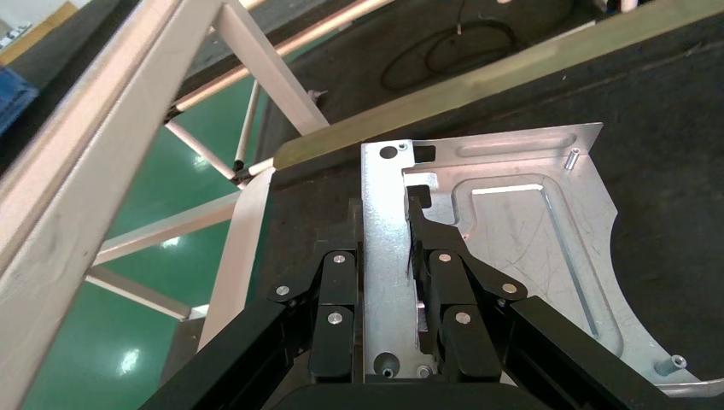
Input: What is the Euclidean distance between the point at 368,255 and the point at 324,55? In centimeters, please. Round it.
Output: ~135 cm
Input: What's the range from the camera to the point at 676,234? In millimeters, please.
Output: ~200 mm
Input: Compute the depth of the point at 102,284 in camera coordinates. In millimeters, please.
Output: ~833 mm
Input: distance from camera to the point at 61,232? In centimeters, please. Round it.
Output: ~17 cm
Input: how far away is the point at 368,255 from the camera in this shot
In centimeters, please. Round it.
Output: ~15 cm
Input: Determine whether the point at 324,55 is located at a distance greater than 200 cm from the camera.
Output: Nope
